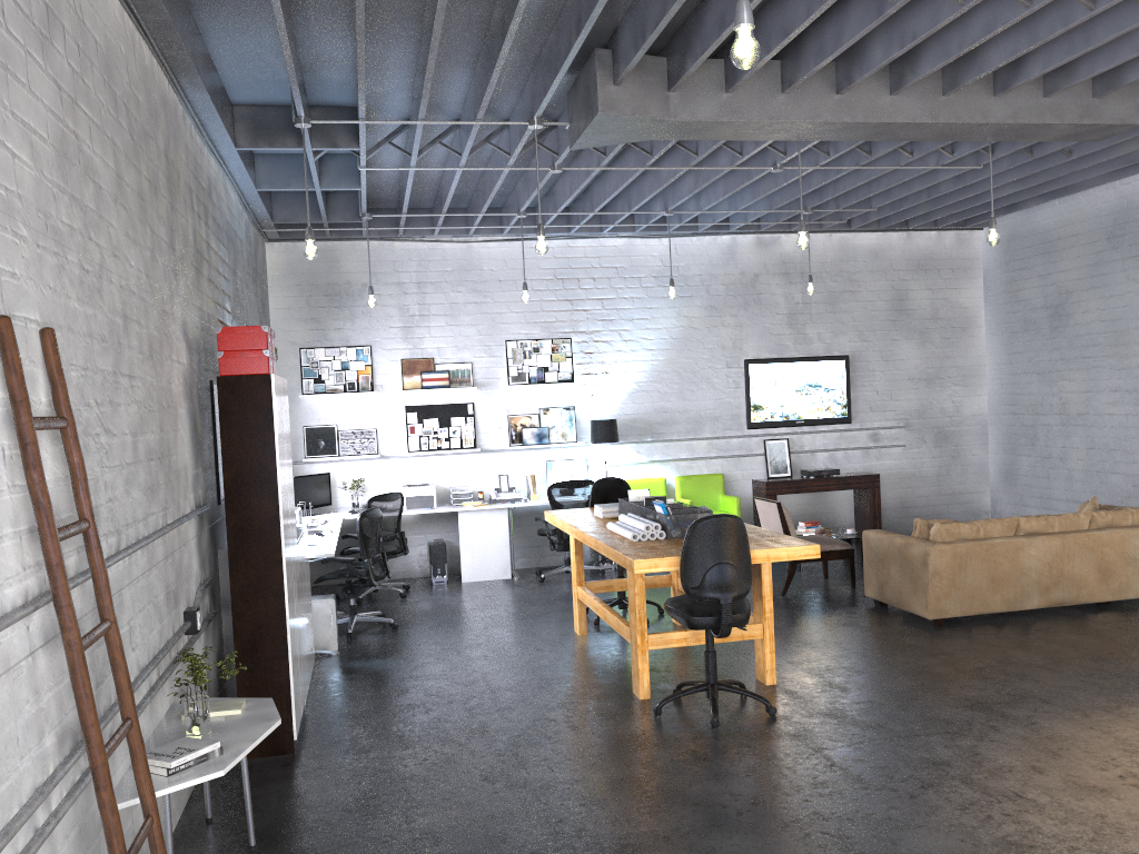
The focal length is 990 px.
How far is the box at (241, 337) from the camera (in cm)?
530.7
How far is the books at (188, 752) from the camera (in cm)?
371.6
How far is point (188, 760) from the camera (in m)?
3.712
